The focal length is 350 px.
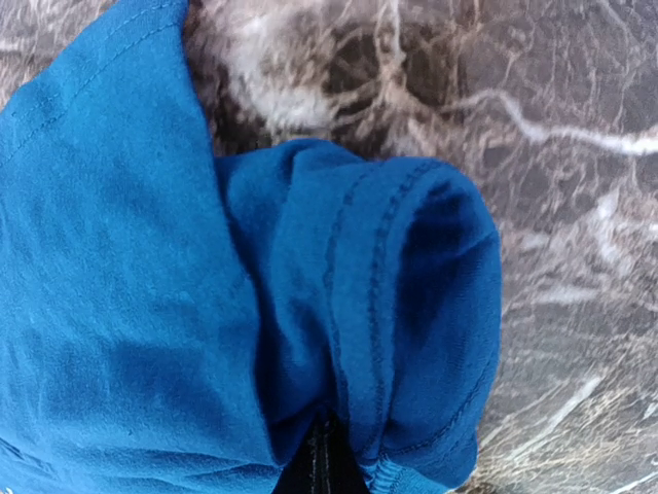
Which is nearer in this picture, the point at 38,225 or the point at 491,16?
the point at 491,16

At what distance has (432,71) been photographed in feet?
0.220

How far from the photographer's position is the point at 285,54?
0.070 meters

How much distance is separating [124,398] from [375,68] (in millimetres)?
110

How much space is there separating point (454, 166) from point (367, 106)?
2.3cm

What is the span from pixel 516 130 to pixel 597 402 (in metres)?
0.094

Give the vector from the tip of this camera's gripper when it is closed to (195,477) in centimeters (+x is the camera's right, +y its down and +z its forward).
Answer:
(-4.3, 2.7, 0.5)

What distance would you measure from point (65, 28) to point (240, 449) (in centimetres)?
13.4

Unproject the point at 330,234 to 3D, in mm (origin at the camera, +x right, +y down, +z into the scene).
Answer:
(2, -3, 70)

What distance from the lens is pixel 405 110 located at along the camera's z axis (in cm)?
7.0

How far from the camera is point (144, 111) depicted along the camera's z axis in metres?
0.071

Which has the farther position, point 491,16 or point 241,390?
point 241,390

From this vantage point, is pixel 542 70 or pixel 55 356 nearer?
pixel 542 70

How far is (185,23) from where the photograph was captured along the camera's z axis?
0.069 meters

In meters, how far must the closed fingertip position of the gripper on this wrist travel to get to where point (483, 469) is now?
0.062

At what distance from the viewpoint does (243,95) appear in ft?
0.240

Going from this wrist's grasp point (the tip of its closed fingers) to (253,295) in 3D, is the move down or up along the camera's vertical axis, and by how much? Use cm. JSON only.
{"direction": "up", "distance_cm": 4.1}

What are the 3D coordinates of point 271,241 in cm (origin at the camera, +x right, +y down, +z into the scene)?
(-1.1, -0.1, 7.8)

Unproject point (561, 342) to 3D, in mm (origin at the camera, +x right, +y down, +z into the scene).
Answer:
(68, 27, 81)

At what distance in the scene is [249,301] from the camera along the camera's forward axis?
0.267ft

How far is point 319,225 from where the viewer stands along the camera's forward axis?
7.1 cm

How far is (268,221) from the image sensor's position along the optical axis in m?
0.077

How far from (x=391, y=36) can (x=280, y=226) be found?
1.91 inches

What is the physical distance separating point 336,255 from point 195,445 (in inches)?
2.78

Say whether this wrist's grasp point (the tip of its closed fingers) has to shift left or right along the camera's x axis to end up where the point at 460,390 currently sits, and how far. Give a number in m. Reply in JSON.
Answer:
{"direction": "right", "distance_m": 0.034}
